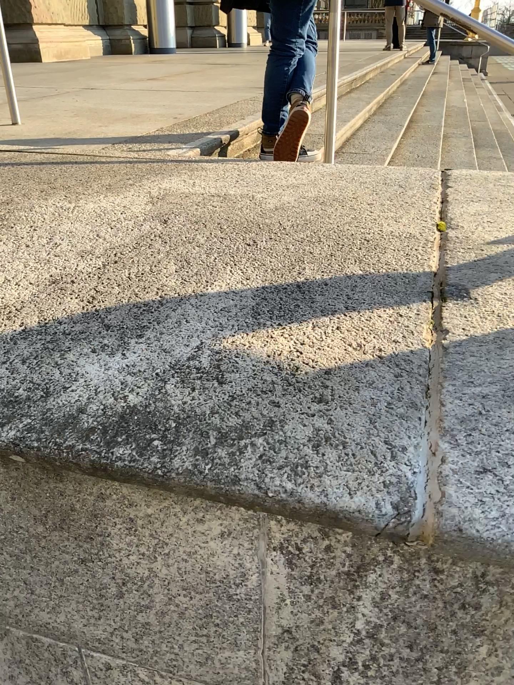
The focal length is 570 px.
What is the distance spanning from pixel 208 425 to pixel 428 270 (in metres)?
0.51

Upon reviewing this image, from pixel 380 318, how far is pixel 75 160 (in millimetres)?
1356

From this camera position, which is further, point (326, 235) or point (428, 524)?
point (326, 235)

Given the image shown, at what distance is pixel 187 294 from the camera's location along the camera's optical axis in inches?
34.3

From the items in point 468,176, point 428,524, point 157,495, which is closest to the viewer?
point 428,524

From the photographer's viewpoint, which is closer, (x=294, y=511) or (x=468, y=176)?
(x=294, y=511)

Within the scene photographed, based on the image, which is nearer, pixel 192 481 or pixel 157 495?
pixel 192 481

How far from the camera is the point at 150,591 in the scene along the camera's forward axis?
85 cm

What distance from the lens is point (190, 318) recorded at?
2.62 feet

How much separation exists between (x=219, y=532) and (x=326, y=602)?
0.17 m

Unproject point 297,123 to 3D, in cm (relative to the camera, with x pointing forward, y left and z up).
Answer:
(242, -18, 90)

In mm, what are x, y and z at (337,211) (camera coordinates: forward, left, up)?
(1226, -175, 266)

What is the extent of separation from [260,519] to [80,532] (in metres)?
0.29

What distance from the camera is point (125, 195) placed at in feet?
4.48

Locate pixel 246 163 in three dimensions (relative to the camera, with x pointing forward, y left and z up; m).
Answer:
(1.73, 0.03, 0.52)

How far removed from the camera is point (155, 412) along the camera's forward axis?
623mm

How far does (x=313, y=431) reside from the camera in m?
0.59

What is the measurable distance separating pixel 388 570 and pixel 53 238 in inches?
33.1

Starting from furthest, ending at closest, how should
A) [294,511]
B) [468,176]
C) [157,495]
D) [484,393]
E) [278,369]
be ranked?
[468,176] > [157,495] > [278,369] > [484,393] > [294,511]

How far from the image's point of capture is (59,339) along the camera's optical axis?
29.9 inches

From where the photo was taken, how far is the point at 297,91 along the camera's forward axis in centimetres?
243

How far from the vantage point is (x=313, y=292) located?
874mm

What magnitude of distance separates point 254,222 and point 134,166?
2.30 feet
